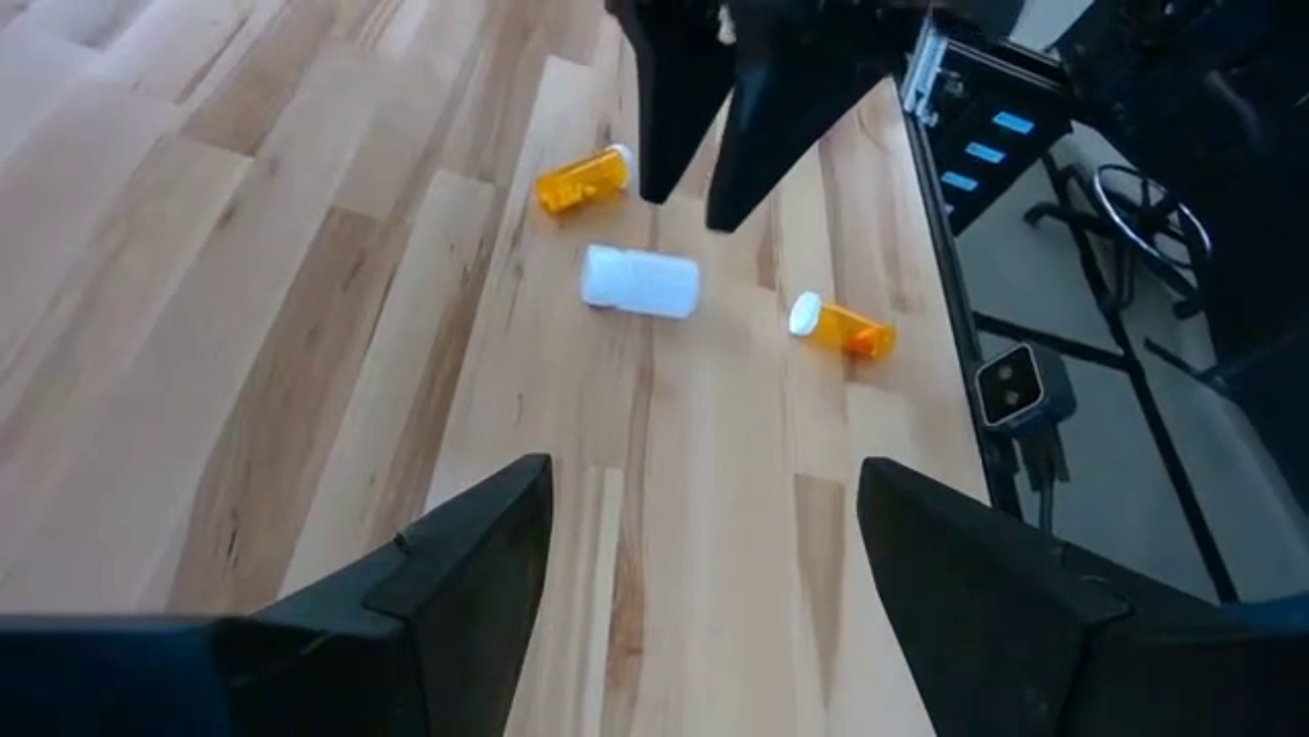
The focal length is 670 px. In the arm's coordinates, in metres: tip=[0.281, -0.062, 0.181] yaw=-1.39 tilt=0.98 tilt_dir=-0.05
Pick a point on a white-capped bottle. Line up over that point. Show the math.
White-capped bottle: pixel (643, 283)
Going straight down, the gripper lands at: (527, 681)
Offset right in the picture ≈ 0.036 m
Offset up in the picture ≈ 0.199 m
Picture right, in the arm's axes = (cos(yaw), sin(yaw)) = (cos(-1.39), sin(-1.39)) = (0.180, -0.984)
Picture up, in the arm's axes = (-sin(yaw), cos(yaw)) = (0.984, 0.180)
Move = offset right × picture right + offset up × picture up = 0.036 × (0.180, -0.984) + 0.199 × (0.984, 0.180) = (0.202, 0.000) m
Target = tip + move = (0.281, -0.062) + (0.202, 0.000) = (0.483, -0.062) m
Length of the move = √(0.202² + 0.000²) = 0.202 m
Lined up before the move (within 0.02 m)? 0.202 ≥ 0.02, so no
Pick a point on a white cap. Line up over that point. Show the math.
White cap: pixel (806, 310)
Going straight down, the gripper lands at: (527, 681)
Offset right in the picture ≈ 0.143 m
Offset up in the picture ≈ 0.214 m
Picture right, in the arm's axes = (cos(yaw), sin(yaw)) = (cos(-1.39), sin(-1.39)) = (0.180, -0.984)
Picture up, in the arm's axes = (-sin(yaw), cos(yaw)) = (0.984, 0.180)
Move = offset right × picture right + offset up × picture up = 0.143 × (0.180, -0.984) + 0.214 × (0.984, 0.180) = (0.236, -0.102) m
Target = tip + move = (0.281, -0.062) + (0.236, -0.102) = (0.517, -0.164) m
Length of the move = √(0.236² + (-0.102)²) = 0.257 m
Lined up before the move (within 0.02 m)? 0.257 ≥ 0.02, so no
